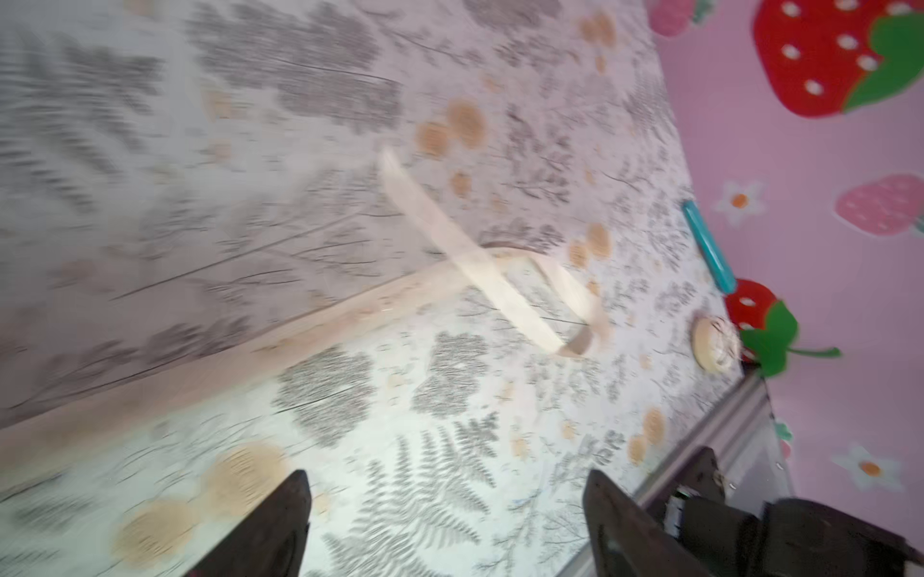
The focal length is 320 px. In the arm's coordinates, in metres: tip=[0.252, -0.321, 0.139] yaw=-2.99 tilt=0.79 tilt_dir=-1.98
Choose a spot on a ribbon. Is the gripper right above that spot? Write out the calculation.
Ribbon: at (480, 279)
Spot straight below the gripper: (349, 423)
Error right in the picture: about 0.100 m
Error up in the picture: about 0.099 m
Picture right, in the arm's axes = (cos(yaw), sin(yaw)) = (cos(-2.99), sin(-2.99)) = (-0.989, -0.151)
Picture up, in the arm's axes = (-sin(yaw), cos(yaw)) = (0.151, -0.989)
Move = error right * picture right + error up * picture up = 0.100 * (-0.989, -0.151) + 0.099 * (0.151, -0.989) = (-0.084, -0.113) m
New position = tip + move = (0.252, -0.321) + (-0.084, -0.113) = (0.168, -0.434) m
Distance to move = sqrt((-0.084)^2 + (-0.113)^2) = 0.141 m
Lined up (within 0.02 m)? 0.141 >= 0.02, so no
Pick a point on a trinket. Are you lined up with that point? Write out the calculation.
Trinket: at (712, 342)
Spot straight below the gripper: (349, 423)
Error right in the picture: about 0.426 m
Error up in the picture: about 0.059 m
Picture right, in the arm's axes = (cos(yaw), sin(yaw)) = (cos(-2.99), sin(-2.99)) = (-0.989, -0.151)
Picture up, in the arm's axes = (-sin(yaw), cos(yaw)) = (0.151, -0.989)
Move = error right * picture right + error up * picture up = 0.426 * (-0.989, -0.151) + 0.059 * (0.151, -0.989) = (-0.412, -0.123) m
New position = tip + move = (0.252, -0.321) + (-0.412, -0.123) = (-0.160, -0.444) m
Distance to move = sqrt((-0.412)^2 + (-0.123)^2) = 0.430 m
Lined up (within 0.02 m)? 0.430 >= 0.02, so no
